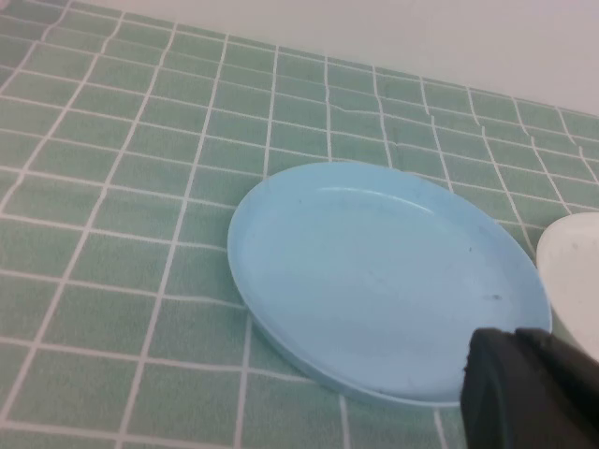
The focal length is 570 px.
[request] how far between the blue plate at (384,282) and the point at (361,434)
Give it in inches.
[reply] 4 in
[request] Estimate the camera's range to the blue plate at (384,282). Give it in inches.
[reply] 13 in
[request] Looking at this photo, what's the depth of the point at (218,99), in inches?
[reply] 18 in
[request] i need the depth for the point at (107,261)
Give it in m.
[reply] 0.31 m
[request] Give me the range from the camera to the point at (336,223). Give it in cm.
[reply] 36 cm
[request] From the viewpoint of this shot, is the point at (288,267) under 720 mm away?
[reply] yes
